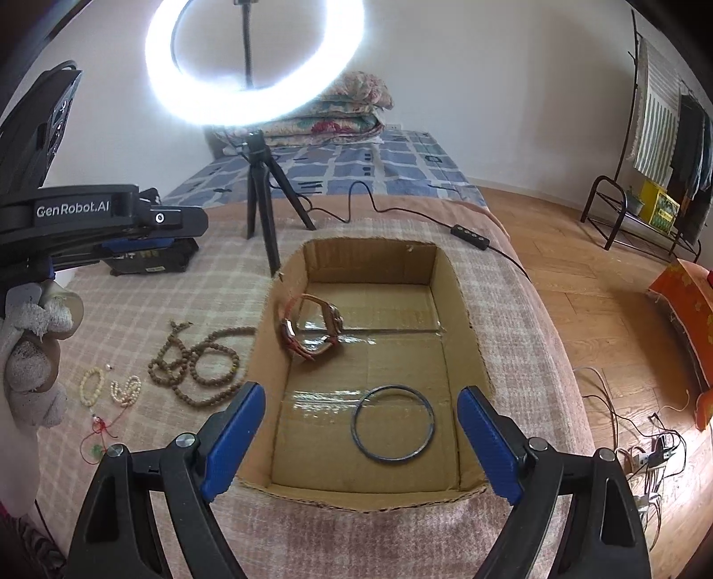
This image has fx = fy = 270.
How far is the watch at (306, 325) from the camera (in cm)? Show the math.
Physical size ≈ 5.8 cm
Opposite edges: (283, 315), (338, 339)
Size in pixels = √((338 − 283)² + (339 − 315)²) = 60 px
Depth = focal length × physical size / size in pixels = 270 × 5.8 / 60 = 26.1 cm
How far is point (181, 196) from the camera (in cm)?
69.0
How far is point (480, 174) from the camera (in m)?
1.44
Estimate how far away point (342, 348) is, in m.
0.27
